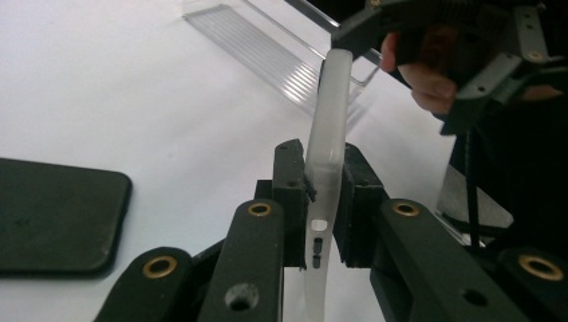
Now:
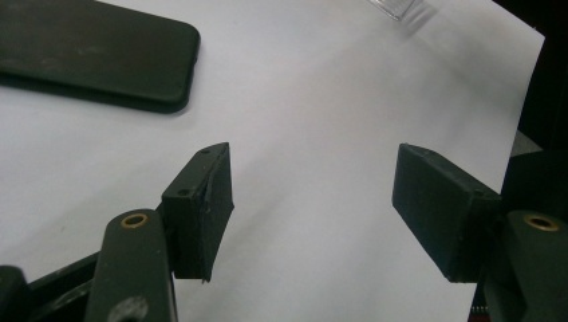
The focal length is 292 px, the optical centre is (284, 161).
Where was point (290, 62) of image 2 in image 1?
[220, 194]
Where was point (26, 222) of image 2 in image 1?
out of view
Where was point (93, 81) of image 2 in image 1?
[13, 261]
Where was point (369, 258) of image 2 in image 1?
out of view
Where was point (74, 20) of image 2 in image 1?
[0, 191]
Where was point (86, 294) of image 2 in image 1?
on the gripper
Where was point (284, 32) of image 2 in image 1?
[218, 160]
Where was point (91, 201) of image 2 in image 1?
out of view
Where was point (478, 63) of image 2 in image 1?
[400, 163]
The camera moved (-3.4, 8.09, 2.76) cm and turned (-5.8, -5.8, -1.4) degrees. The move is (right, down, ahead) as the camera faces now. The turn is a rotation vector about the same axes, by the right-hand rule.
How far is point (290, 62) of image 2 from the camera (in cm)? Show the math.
Same point in image 1: (220, 194)
Lens distortion: small
With the camera's turn undone = (220, 194) rotated by (5.8, 5.8, 1.4) degrees = (250, 163)
Disparity in y = 163 - 62 = 101 px
Pixels from centre = 163 - 161 = 2 px
Depth = (focal length * move down - pixels from centre * move ahead) / disparity = (292 * 8.09 - 2 * 2.76) / 101 = (2362.28 - 5.52) / 101 = 2356.76 / 101 = 23.3 cm
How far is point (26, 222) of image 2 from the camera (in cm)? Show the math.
Same point in image 1: out of view, so can't triangulate
Estimated depth ~ 12.6 cm
